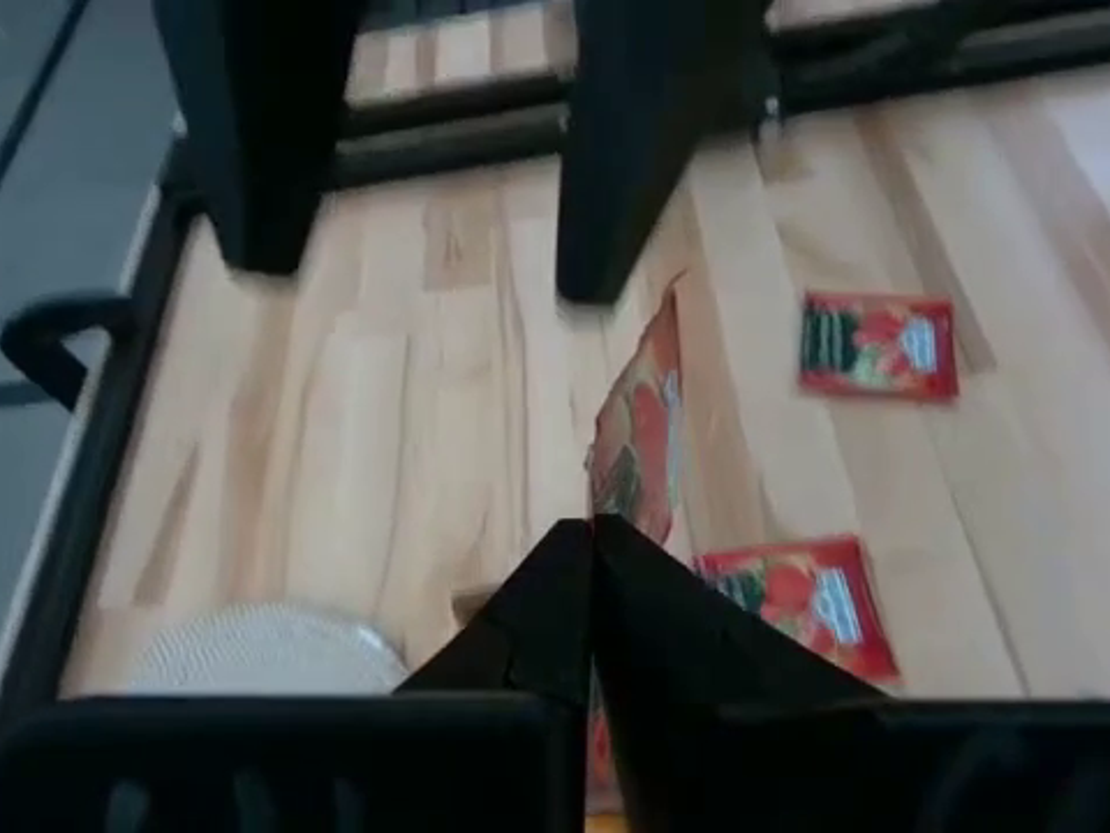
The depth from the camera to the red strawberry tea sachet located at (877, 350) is 39.0 cm.
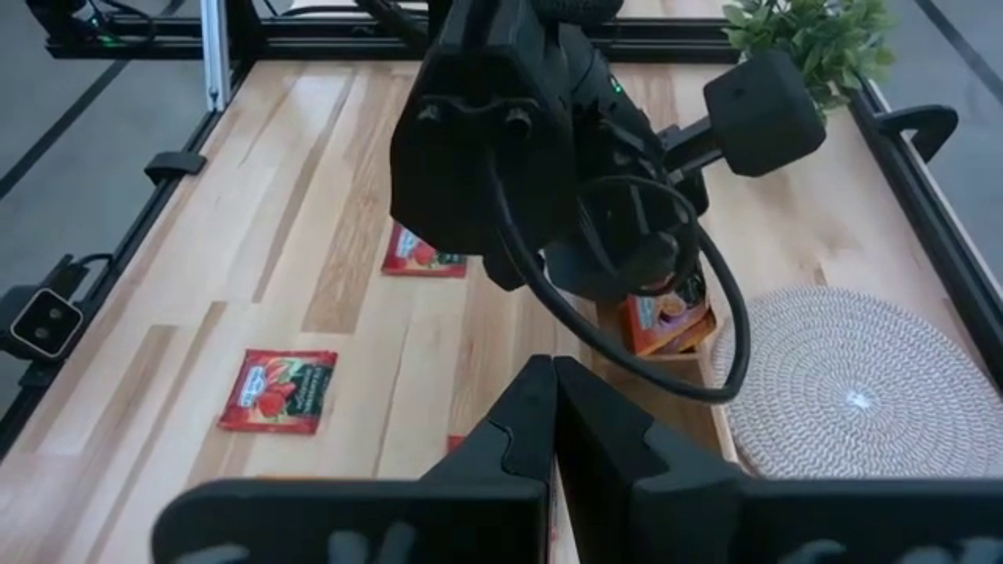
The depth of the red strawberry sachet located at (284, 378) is 38.9 cm.
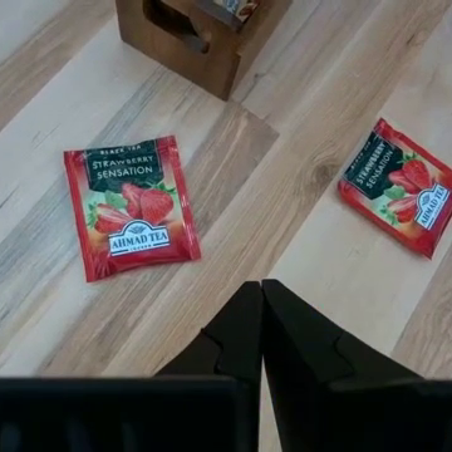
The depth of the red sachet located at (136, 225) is 22.8 cm.
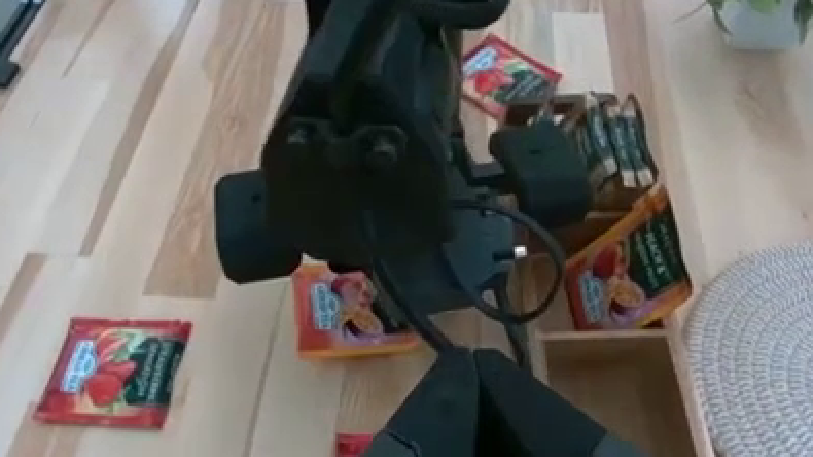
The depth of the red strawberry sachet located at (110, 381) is 37.9 cm.
